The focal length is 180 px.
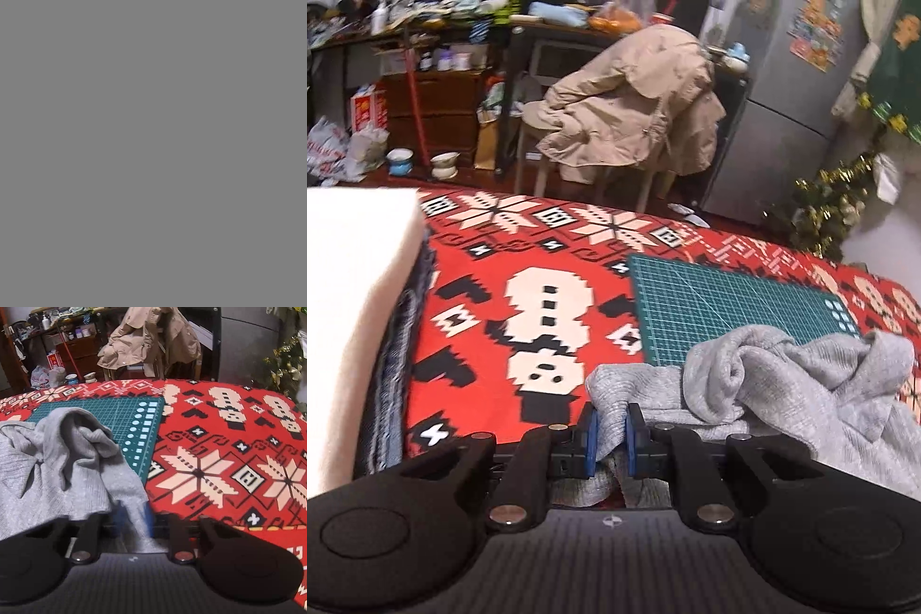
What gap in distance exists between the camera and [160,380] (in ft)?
1.215

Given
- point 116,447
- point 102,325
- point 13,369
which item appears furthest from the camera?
point 13,369

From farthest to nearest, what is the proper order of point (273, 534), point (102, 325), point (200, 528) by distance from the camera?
point (102, 325) > point (273, 534) > point (200, 528)

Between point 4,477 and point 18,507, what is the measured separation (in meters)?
0.043

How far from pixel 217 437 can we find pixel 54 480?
0.215 metres

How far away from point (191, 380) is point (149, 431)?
202mm

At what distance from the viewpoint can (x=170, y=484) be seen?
192 millimetres

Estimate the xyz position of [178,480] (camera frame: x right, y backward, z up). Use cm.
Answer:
(2.8, -19.4, -2.2)

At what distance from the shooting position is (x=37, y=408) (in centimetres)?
34.0

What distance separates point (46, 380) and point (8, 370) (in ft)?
3.484

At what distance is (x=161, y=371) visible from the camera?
92.6cm

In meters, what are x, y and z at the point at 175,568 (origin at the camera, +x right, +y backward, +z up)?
(0.009, -0.051, -0.036)

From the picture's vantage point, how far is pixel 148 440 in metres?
0.236

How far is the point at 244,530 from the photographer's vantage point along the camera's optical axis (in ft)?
0.487

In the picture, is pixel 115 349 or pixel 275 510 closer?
pixel 275 510

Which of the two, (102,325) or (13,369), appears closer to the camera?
(102,325)

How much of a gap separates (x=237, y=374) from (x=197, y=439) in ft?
4.499

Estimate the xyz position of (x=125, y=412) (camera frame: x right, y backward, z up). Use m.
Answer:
(-0.046, -0.287, 0.082)

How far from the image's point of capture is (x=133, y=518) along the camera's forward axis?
0.146 meters

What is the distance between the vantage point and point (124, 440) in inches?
9.42

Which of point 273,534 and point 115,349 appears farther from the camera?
point 115,349

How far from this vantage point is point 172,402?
30.2 centimetres

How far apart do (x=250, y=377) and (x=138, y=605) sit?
5.300 feet
